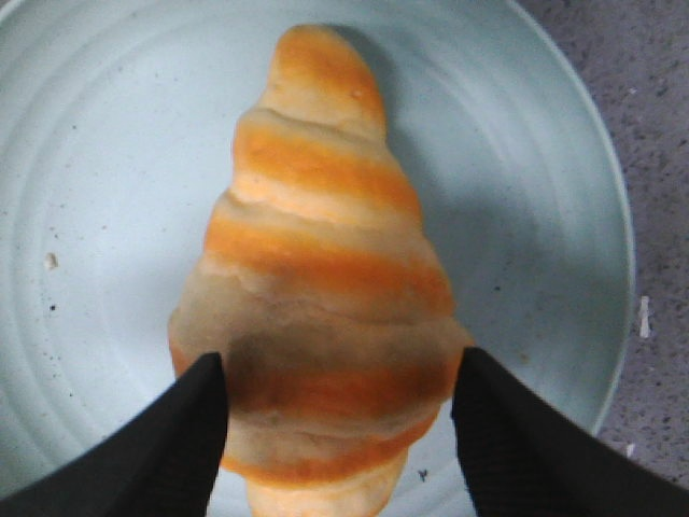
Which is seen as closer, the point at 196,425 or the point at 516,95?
the point at 196,425

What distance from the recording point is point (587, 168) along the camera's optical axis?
16.5 centimetres

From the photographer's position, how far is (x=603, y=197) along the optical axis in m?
0.165

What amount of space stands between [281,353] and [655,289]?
0.466 feet

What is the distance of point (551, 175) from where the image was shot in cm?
16.7

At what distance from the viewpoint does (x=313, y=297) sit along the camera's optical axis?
0.424 ft

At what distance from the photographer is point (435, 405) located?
135mm

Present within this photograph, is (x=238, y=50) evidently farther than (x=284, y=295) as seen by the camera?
Yes

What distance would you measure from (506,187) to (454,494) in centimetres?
10.5

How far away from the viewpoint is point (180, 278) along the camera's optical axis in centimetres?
16.8

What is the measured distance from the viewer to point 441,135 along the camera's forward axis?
17.1cm

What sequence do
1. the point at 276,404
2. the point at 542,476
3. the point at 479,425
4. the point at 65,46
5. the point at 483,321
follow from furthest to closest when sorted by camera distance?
the point at 483,321 > the point at 65,46 > the point at 276,404 > the point at 479,425 > the point at 542,476

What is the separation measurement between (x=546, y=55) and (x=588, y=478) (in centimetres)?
13.3

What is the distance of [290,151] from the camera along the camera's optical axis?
14.0 cm

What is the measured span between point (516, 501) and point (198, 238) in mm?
120

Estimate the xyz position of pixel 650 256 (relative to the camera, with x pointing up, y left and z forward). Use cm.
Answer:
(-0.4, -11.0, 18.9)

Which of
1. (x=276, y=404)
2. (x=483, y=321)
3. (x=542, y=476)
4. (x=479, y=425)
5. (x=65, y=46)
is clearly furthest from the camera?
(x=483, y=321)

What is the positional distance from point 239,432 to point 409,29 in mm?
124

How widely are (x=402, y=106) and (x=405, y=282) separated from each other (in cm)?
6.3

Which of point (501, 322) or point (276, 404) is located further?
point (501, 322)

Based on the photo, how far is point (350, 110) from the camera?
5.88 inches

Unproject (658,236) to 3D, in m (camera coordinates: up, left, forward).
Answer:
(0.003, -0.112, 0.189)

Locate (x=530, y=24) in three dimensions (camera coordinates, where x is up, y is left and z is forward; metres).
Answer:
(0.067, -0.058, 0.163)
